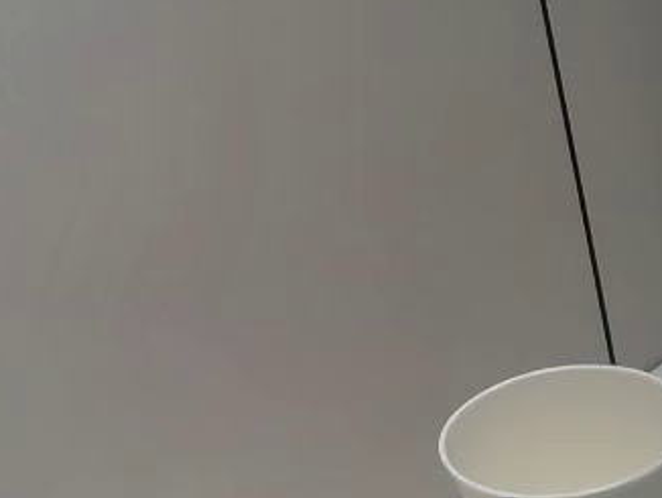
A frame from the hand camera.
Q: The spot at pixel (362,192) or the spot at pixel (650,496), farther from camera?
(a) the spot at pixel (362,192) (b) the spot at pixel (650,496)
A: (a)
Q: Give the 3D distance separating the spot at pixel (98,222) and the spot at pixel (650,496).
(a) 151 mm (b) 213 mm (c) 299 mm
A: (b)
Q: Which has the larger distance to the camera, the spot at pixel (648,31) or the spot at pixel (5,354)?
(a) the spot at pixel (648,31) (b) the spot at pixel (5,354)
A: (a)
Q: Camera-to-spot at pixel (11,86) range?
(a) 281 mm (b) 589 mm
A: (a)
